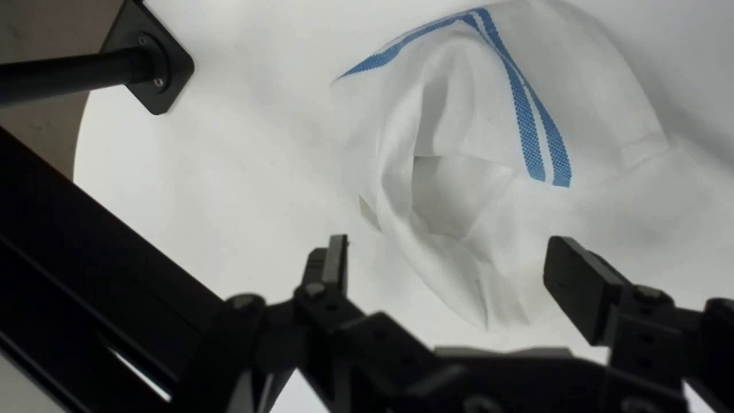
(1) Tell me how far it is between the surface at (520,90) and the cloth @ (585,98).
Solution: 0.039 metres.
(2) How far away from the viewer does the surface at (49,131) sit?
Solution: 1.636 metres.
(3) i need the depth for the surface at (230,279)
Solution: 0.467 metres.
